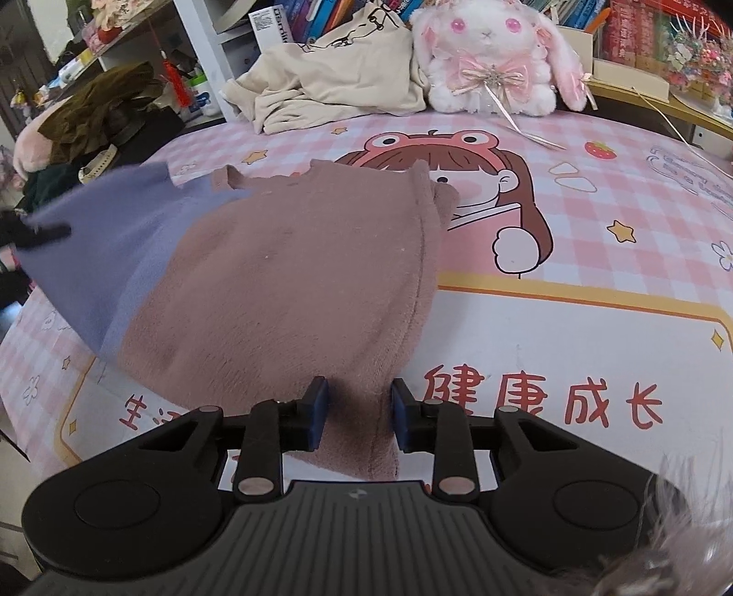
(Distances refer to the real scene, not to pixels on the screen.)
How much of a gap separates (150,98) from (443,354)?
838mm

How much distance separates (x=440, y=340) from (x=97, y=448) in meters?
0.250

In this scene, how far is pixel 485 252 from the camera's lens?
21.3 cm

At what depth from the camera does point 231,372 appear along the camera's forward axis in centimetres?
15.1

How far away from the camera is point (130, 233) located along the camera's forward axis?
0.200 meters

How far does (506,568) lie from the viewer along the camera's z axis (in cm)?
3.5

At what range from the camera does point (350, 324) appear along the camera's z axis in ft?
0.512

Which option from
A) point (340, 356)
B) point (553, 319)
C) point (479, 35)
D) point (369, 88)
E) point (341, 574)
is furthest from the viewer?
point (369, 88)

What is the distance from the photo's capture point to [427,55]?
0.320 m

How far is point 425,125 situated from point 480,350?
0.288m

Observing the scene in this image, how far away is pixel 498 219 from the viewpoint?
229mm

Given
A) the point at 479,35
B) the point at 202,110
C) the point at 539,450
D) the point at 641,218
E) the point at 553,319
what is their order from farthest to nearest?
the point at 202,110 > the point at 479,35 > the point at 641,218 > the point at 553,319 > the point at 539,450

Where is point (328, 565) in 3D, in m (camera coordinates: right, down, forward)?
(-0.004, 0.037, 0.038)

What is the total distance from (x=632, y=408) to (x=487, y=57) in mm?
357

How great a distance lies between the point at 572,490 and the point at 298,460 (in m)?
0.119

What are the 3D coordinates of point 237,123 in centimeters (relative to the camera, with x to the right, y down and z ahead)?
(-20.9, -32.2, 51.4)

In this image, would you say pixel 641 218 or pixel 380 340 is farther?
pixel 641 218

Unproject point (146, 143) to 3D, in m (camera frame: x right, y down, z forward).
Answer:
(-0.429, -0.333, 0.544)

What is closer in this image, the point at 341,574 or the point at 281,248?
the point at 341,574

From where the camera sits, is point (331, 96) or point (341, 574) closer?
point (341, 574)

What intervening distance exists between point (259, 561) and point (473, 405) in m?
0.139

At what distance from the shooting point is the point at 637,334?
0.150 meters

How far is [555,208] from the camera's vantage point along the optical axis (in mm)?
225
